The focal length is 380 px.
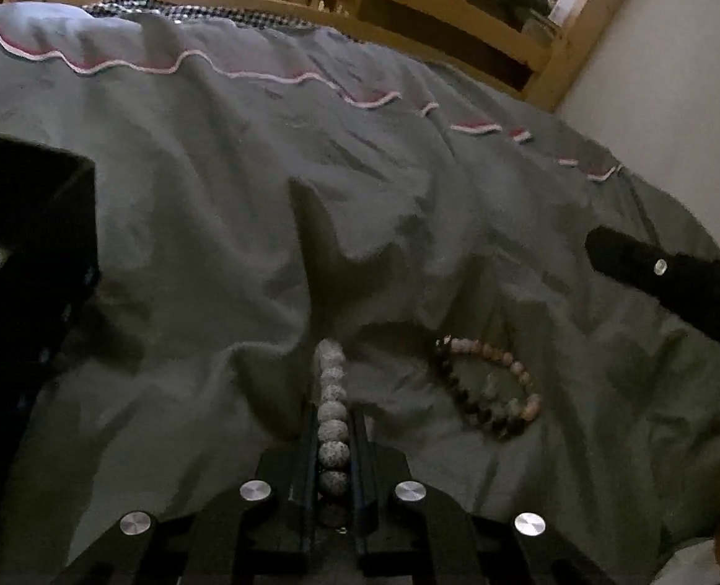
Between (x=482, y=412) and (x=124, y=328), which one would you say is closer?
(x=124, y=328)

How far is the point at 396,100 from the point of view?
1.135 feet

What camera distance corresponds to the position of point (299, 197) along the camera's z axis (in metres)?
0.170

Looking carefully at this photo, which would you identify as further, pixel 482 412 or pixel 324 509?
pixel 482 412

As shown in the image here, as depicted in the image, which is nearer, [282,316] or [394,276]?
[282,316]

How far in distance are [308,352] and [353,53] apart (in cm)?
43.4

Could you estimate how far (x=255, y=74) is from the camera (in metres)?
0.288

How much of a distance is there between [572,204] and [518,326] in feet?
0.639

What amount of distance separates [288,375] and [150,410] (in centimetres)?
5.3

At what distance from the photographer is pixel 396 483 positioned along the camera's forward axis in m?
0.080

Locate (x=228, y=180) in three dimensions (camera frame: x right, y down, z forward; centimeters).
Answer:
(-6.3, -5.6, 17.2)

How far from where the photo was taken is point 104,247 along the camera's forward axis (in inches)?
5.82

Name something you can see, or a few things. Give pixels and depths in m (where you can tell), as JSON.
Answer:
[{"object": "white speckled bead bracelet", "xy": [332, 406]}, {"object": "grey duvet", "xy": [214, 214], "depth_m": 0.160}, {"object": "white wall", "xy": [710, 59]}]

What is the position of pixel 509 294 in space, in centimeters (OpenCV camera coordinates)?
(9.7, 0.0, 23.6)

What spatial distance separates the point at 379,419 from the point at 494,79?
935 mm

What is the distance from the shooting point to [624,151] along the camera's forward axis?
2.246 ft

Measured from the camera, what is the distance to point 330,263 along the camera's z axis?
17.6cm

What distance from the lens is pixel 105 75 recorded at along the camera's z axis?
22.5cm
